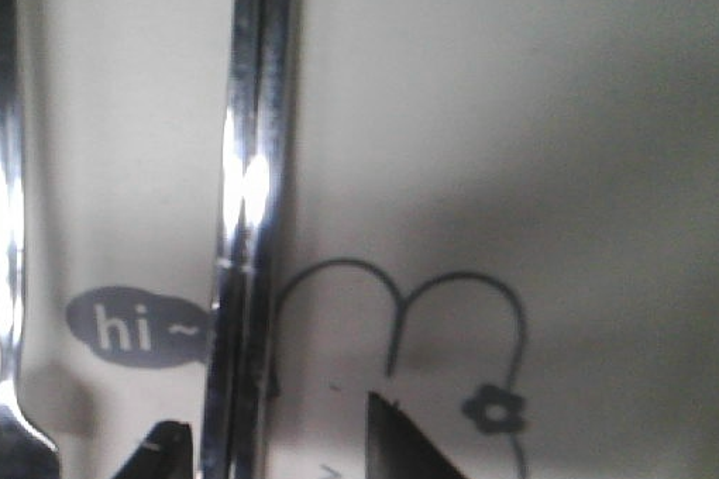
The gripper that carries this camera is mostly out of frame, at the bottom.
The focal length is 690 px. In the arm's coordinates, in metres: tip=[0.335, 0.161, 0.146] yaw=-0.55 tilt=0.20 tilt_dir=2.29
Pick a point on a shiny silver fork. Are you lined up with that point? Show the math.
Shiny silver fork: at (6, 462)
Going straight down, the gripper lands at: (309, 399)
Error right in the image ~ -0.059 m
Error up in the image ~ -0.011 m
Image right, in the arm's axes = (cos(yaw), sin(yaw)) = (cos(-0.55), sin(-0.55)) = (0.853, -0.523)
Image up, in the arm's axes = (-sin(yaw), cos(yaw)) = (0.523, 0.853)
Move = error right * image right + error up * image up = -0.059 * (0.853, -0.523) + (-0.011) * (0.523, 0.853) = (-0.056, 0.021) m
New position = tip + move = (0.335, 0.161) + (-0.056, 0.021) = (0.279, 0.182) m
Distance to move = sqrt((-0.056)**2 + 0.021**2) = 0.060 m
Lined up (within 0.02 m)? 0.060 >= 0.02, so no
